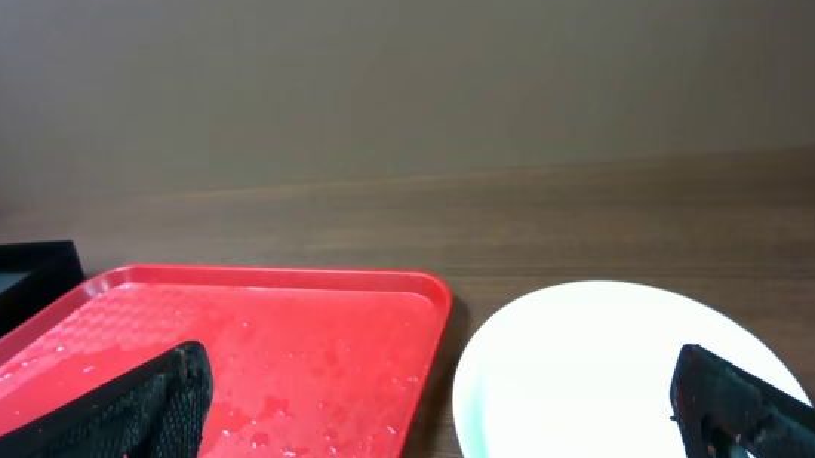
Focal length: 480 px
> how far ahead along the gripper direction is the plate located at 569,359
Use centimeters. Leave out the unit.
17.1
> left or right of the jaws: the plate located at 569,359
right
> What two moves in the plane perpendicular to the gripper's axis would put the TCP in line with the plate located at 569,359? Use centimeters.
right: 8.4 / down: 16.3
